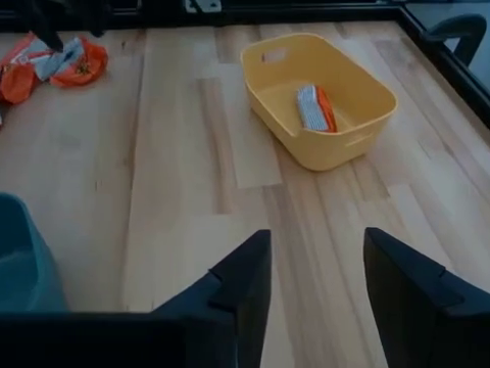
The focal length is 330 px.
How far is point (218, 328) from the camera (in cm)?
5.2
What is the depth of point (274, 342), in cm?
22.1
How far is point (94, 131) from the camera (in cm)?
33.6
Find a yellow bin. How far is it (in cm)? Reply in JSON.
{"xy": [332, 151], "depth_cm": 29.2}
